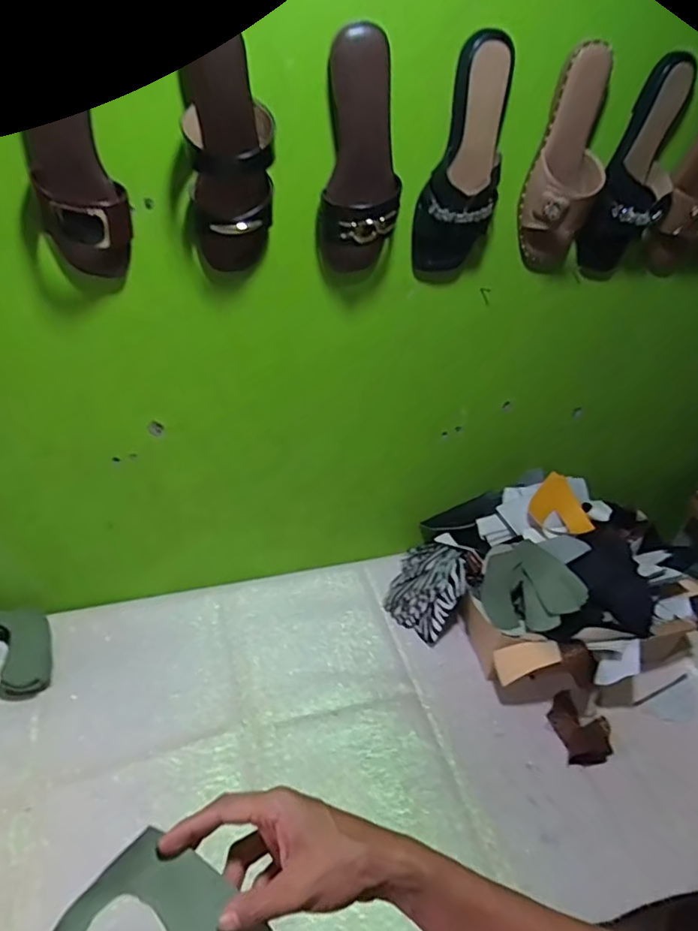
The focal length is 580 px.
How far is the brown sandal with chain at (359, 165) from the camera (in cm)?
64.6
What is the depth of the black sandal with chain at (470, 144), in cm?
68.1
